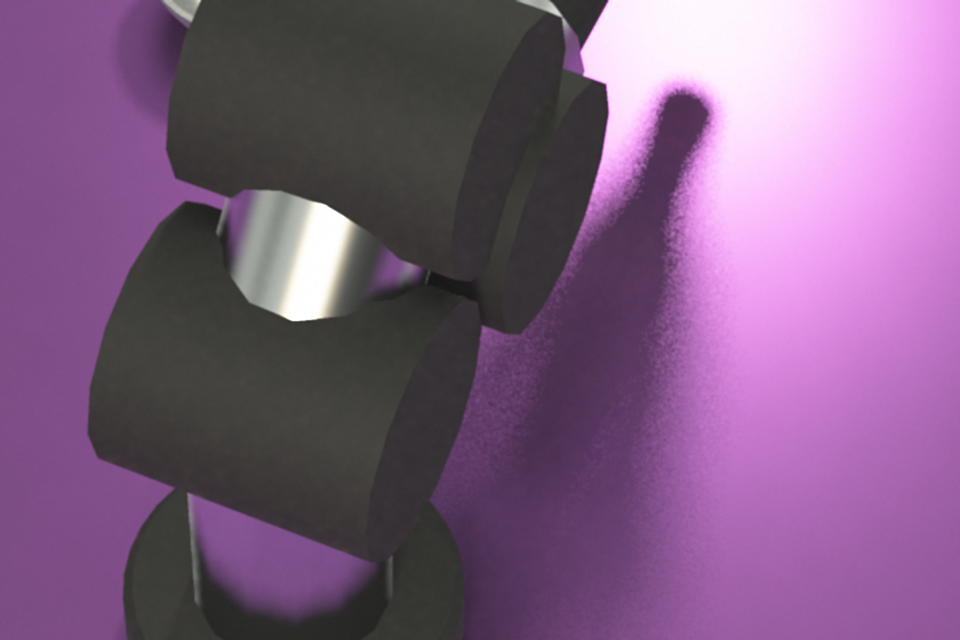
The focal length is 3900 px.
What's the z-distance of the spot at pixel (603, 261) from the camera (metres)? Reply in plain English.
I'd estimate 1.7 m.
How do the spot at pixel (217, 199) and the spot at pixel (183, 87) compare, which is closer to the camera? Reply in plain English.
The nearer one is the spot at pixel (183, 87).
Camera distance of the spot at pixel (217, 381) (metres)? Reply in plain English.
I'd say 1.4 m.
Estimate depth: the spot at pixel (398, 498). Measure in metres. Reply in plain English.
1.4 m or so.
